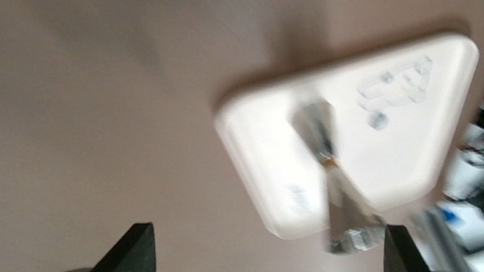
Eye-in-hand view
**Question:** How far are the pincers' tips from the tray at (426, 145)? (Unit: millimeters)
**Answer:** Estimated at 335mm.

